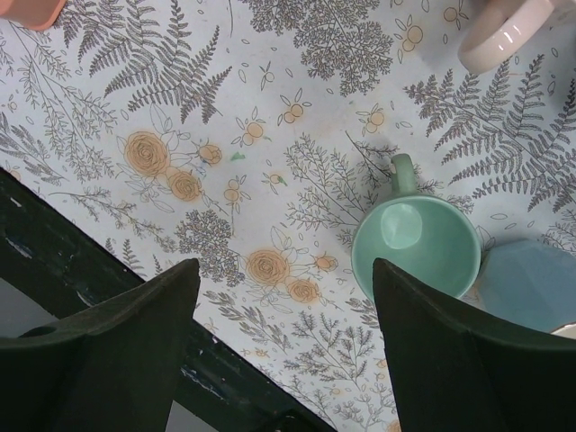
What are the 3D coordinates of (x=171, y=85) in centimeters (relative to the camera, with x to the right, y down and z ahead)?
(-9.1, -10.5, 27.5)

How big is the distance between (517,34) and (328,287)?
9.39 inches

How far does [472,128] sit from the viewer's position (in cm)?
25.9

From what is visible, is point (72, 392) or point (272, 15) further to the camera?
point (272, 15)

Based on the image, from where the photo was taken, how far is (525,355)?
0.173 ft

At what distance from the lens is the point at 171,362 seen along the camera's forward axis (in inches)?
4.49

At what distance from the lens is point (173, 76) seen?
271 mm

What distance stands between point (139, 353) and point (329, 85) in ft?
0.741

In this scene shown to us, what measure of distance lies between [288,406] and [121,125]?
13.90 inches

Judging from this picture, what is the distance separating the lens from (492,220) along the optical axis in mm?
286

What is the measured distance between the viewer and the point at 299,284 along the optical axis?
338mm

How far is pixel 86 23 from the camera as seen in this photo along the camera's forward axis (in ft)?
0.865

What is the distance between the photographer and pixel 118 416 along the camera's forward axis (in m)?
0.080

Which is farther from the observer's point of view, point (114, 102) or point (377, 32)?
point (114, 102)

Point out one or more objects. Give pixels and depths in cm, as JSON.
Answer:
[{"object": "green mug", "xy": [416, 243], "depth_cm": 29.9}]

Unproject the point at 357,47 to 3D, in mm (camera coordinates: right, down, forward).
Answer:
(49, -121, 246)

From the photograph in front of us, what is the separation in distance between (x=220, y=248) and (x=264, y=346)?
124 mm

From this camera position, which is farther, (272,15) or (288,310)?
(288,310)
